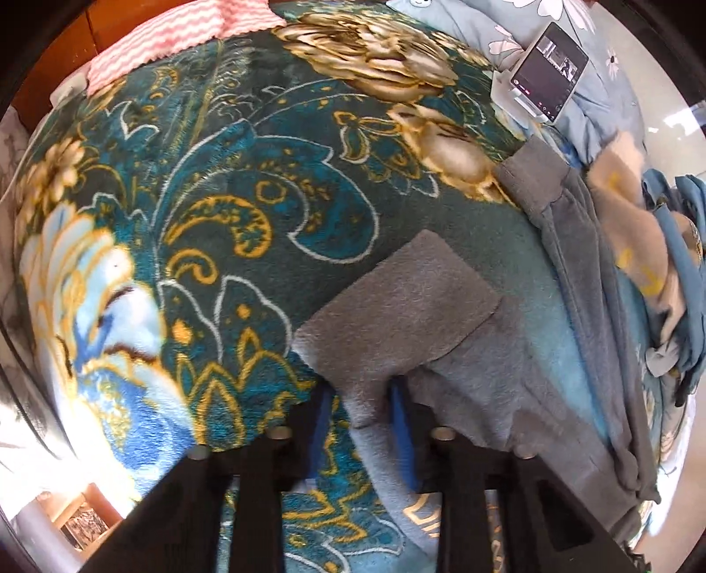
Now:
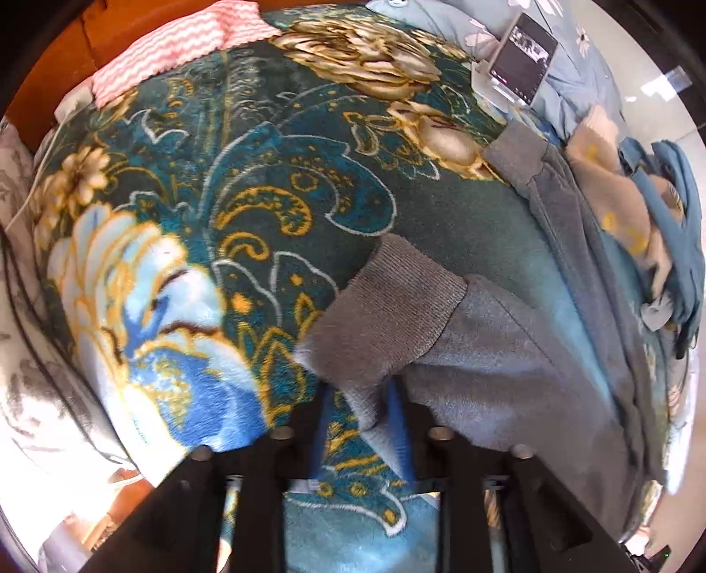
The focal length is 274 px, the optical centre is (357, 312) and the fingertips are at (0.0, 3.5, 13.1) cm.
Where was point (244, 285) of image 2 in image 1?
[186, 312]
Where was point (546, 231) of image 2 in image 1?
[557, 267]
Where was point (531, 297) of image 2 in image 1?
[528, 343]
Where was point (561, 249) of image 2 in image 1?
[571, 288]
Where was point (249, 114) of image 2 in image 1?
[227, 109]
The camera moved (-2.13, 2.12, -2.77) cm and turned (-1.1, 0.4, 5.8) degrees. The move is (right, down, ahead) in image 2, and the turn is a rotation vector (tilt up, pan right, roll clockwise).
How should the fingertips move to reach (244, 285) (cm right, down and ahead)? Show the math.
Same point in image 1: (186, 312)
Lens distortion: too large to triangulate
Depth by eye ≈ 14.3 cm
Right of the camera ≈ -6.3 cm
Down from the camera ≈ -1.5 cm
Offset = (right, down, depth) - fingertips = (-6.3, -1.5, 14.3) - (0.0, 3.5, 13.1) = (-6.3, -5.0, 1.2) cm
Between the fingers? no
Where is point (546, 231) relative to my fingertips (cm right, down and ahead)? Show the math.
Same point in image 1: (557, 267)
Lens distortion: too large to triangulate
Depth by eye ≈ 22.0 cm
Right of the camera ≈ 19.2 cm
Down from the camera ≈ -8.3 cm
Offset = (right, down, depth) - fingertips = (19.2, -8.3, 22.0) - (0.0, 3.5, 13.1) = (19.2, -11.8, 8.9) cm
Between the fingers? no
